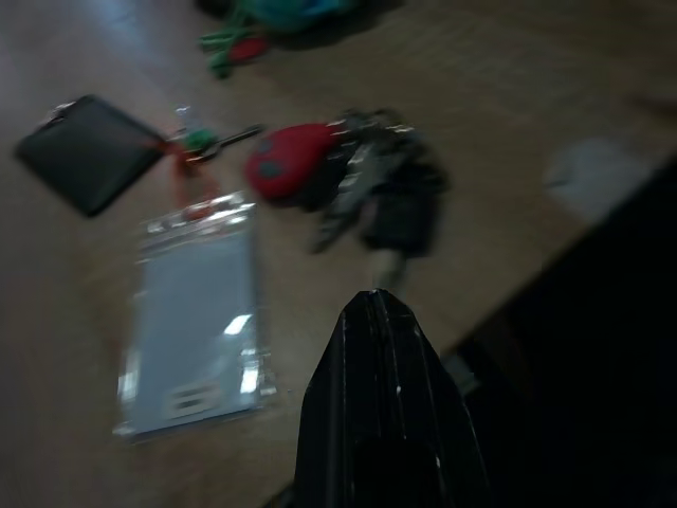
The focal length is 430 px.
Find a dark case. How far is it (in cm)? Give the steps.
Location: (116, 148)
Endpoints: (52, 187), (125, 114)
Apparent size = √((125 - 52)² + (187 - 114)²) = 103 px
True size ≈ 6.3 cm
Depth = focal length × true size / apparent size = 430 × 6.3 / 103 = 26.3 cm
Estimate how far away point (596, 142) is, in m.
0.184
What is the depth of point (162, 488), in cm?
15.0
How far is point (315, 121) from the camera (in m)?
0.228
